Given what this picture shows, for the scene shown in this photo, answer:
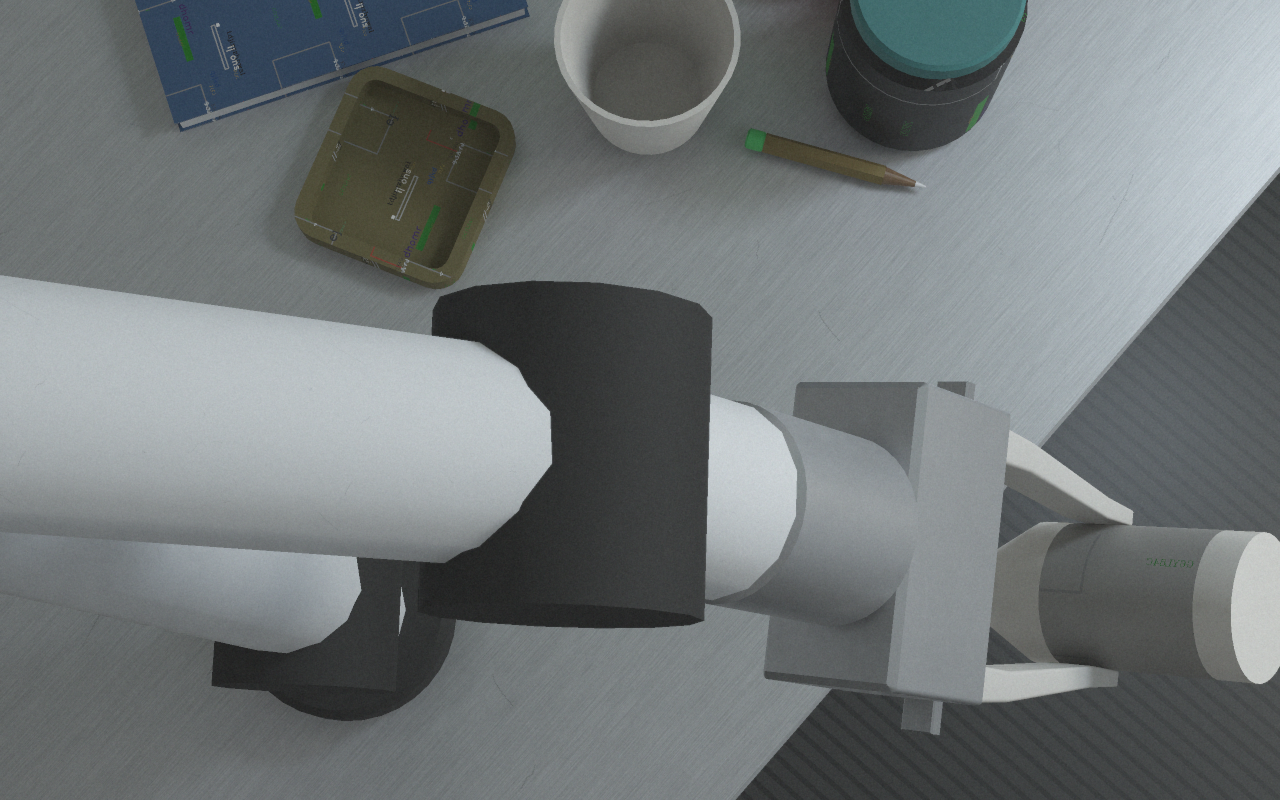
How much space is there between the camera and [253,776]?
1.046 meters

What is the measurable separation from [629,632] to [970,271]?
25.1cm

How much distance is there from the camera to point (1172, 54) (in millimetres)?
1110

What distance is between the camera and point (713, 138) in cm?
110.3

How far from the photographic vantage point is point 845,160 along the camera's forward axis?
1.090 metres

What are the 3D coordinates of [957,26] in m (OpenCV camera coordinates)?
(0.146, -0.172, 0.988)

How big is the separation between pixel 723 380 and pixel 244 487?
58.1 centimetres

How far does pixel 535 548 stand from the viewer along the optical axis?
0.558 metres

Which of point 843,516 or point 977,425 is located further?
point 977,425

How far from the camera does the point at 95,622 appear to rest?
1.060 meters

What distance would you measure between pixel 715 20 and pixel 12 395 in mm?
623

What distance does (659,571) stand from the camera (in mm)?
567

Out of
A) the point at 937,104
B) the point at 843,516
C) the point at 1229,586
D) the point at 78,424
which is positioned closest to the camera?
the point at 78,424

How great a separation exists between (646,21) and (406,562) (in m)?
0.299

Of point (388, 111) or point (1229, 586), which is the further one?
point (388, 111)

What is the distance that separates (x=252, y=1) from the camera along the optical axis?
1.104 meters

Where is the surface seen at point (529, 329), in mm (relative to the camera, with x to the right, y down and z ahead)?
(-29, -19, 569)
